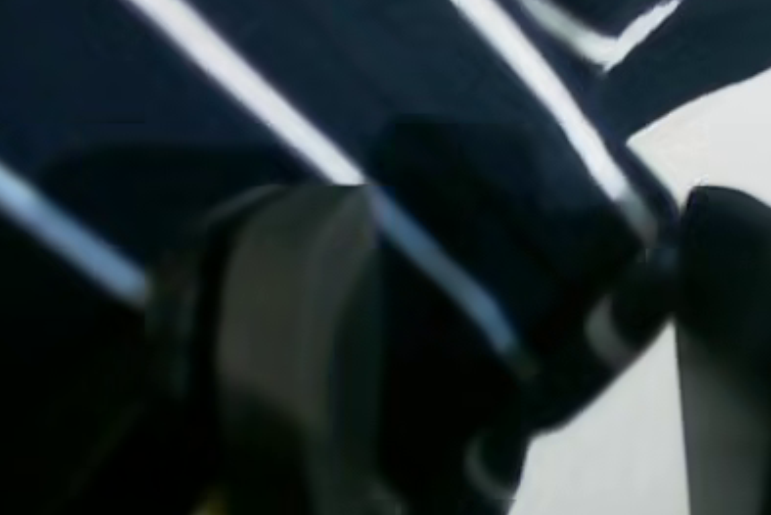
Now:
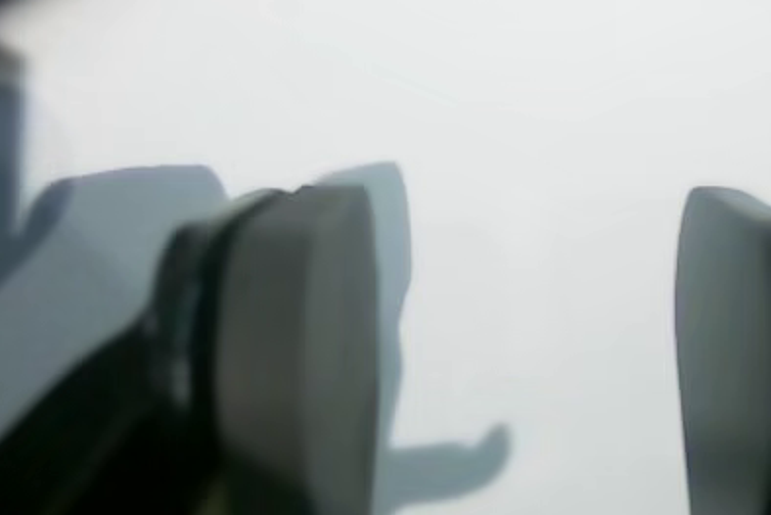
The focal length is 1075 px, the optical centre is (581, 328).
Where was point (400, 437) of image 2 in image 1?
hidden
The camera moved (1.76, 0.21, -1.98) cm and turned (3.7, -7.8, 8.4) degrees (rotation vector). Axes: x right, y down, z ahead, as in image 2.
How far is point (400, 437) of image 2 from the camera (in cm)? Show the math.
In image 1: hidden, so can't triangulate
Depth ≈ 22.2 cm
